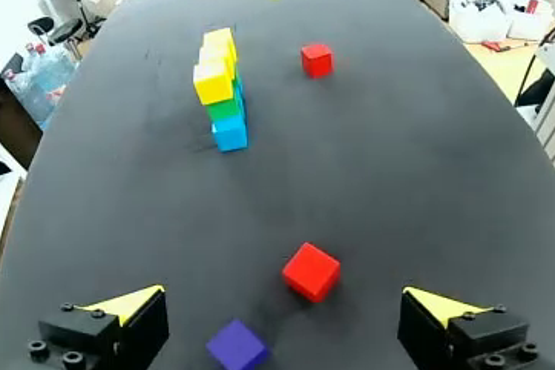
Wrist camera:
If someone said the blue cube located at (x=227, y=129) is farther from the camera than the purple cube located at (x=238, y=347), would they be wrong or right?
right

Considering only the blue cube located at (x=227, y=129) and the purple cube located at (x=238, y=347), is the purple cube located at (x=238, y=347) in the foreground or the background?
the foreground

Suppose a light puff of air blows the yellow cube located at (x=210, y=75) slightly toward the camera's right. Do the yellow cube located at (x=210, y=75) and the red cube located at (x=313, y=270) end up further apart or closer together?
closer together

